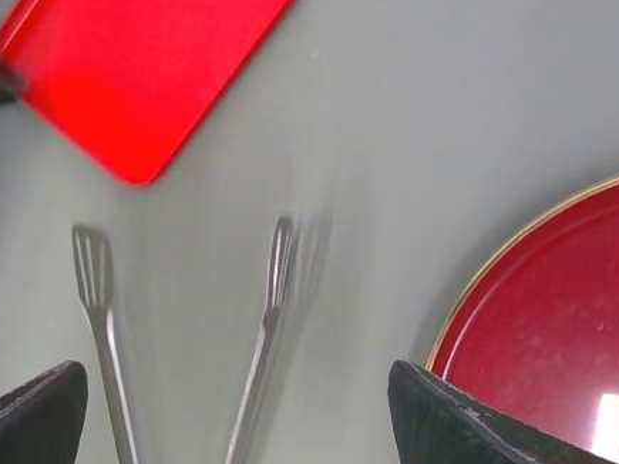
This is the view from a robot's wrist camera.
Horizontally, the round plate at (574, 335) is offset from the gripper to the right.
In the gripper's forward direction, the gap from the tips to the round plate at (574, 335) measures 95 mm.
